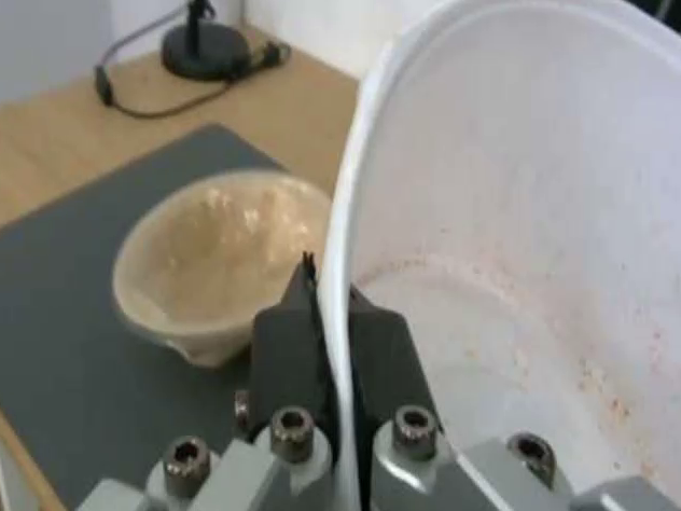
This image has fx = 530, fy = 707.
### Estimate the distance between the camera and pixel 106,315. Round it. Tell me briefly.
Pixel 106,315 sits about 46 cm away.

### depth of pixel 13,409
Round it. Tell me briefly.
I'd estimate 37 cm.

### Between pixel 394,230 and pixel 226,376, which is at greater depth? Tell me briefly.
My answer is pixel 226,376.

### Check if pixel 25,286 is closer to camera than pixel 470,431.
No.

